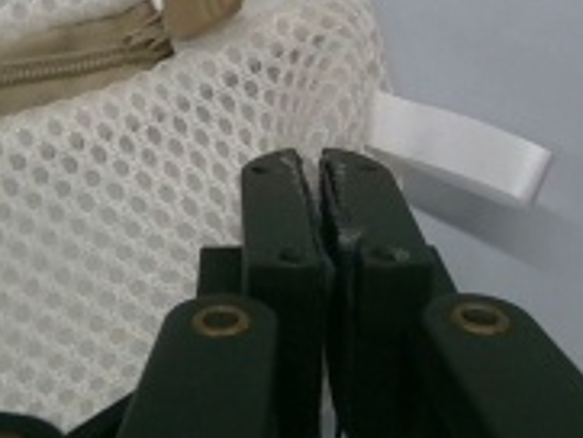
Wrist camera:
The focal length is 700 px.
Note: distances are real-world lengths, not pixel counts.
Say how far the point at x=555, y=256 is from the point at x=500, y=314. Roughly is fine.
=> 5 centimetres
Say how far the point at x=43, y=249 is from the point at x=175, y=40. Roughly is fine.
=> 5 centimetres
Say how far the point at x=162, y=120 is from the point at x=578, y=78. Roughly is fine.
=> 8 centimetres
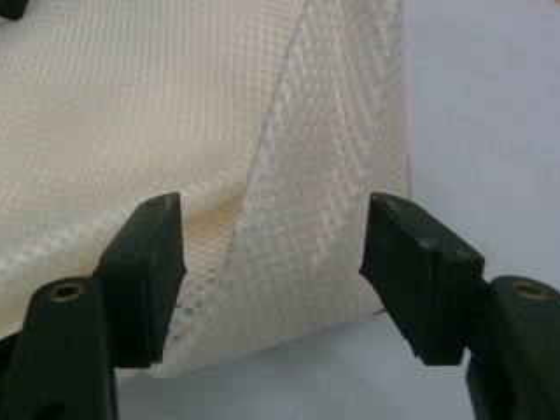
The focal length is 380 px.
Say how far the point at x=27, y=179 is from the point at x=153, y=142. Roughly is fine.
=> 6 centimetres
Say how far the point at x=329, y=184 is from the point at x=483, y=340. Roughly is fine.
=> 6 centimetres
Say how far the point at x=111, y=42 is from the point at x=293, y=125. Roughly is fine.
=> 14 centimetres
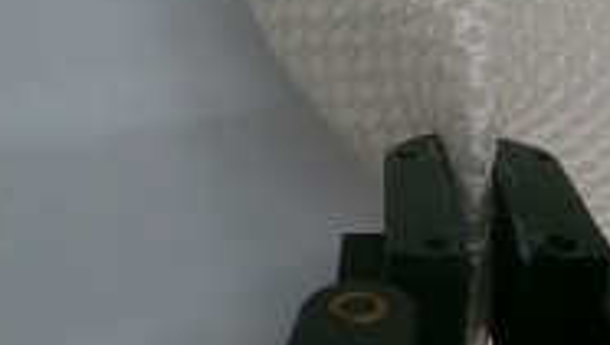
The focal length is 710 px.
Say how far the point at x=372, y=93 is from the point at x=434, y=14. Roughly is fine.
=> 2 centimetres
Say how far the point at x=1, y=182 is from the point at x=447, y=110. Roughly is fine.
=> 9 centimetres
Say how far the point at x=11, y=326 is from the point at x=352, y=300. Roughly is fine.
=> 9 centimetres
